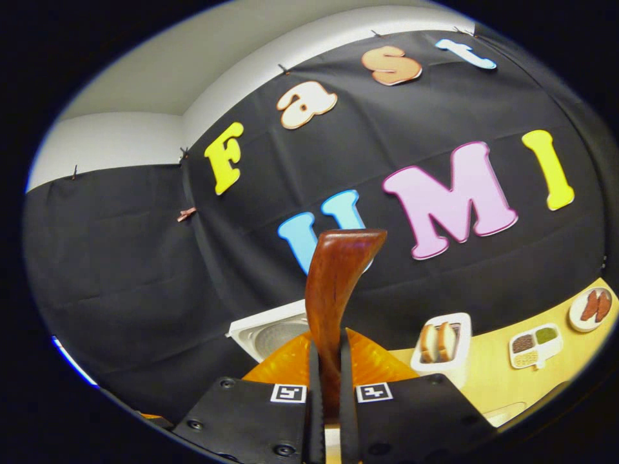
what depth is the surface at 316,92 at 65.3cm.
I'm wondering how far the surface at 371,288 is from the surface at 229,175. 78.2cm.
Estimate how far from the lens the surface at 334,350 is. 10.3cm.
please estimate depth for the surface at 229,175 84.4cm.
